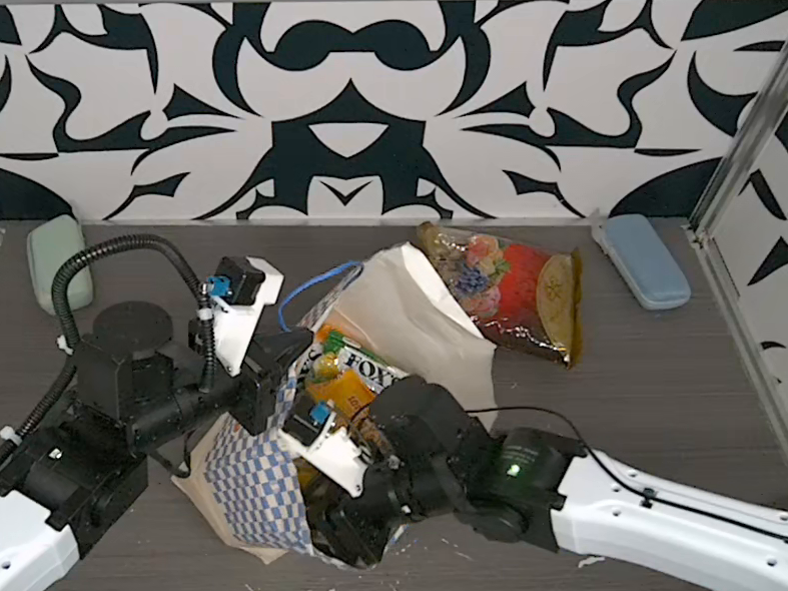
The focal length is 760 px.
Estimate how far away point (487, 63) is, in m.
1.068
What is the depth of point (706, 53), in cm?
105.0
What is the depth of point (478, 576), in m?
0.875
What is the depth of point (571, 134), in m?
1.165
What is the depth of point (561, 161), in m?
1.200
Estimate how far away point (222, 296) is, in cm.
59.0
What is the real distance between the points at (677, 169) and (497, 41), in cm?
38.6
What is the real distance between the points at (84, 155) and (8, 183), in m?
0.145
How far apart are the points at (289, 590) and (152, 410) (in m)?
0.384
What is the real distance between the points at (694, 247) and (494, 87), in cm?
44.8
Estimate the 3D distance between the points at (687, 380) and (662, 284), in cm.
14.3
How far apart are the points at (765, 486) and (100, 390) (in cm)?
87.4
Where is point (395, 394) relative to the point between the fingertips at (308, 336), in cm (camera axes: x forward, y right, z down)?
-9.4, 7.0, 4.2
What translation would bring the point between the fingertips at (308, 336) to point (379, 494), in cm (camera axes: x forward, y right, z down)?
-5.1, 6.2, 13.4
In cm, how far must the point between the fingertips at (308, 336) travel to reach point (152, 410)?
17.7
